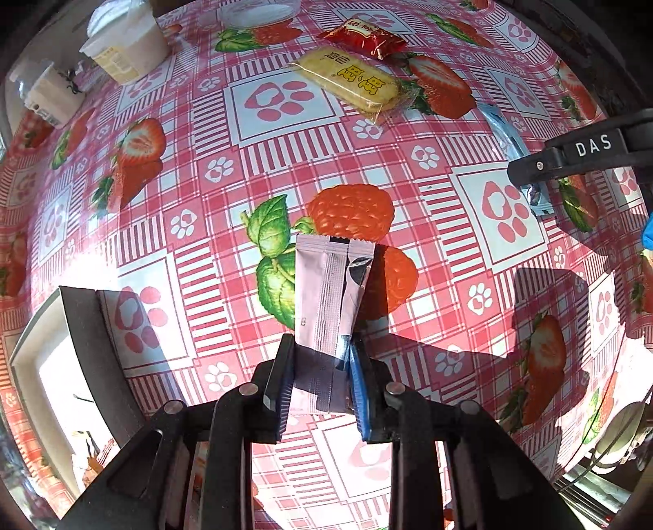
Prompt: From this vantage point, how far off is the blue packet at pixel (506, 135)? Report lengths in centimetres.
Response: It's roughly 14.2 centimetres from the lens.

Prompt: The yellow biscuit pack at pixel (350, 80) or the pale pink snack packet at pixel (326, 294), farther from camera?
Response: My answer is the yellow biscuit pack.

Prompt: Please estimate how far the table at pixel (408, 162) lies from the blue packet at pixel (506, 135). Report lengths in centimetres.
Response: roughly 10.7 centimetres

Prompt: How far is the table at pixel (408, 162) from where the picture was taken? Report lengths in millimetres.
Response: Depth: 149 millimetres.

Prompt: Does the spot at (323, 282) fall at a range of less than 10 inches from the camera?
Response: Yes.

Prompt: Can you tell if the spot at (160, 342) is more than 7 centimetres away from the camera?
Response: Yes.

